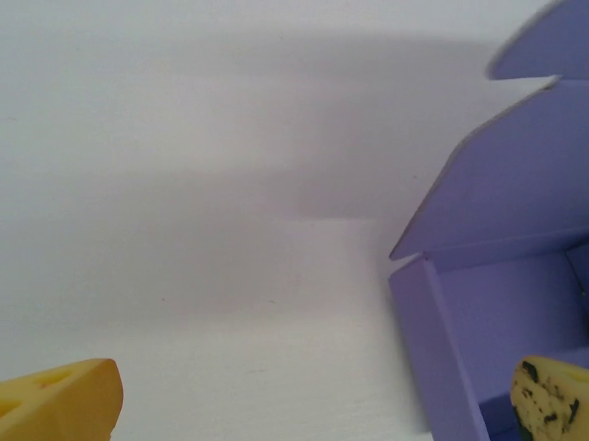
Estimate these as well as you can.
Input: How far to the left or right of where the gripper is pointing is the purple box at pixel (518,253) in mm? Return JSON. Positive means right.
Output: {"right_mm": 133}
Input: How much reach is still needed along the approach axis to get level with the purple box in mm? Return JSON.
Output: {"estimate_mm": 159}
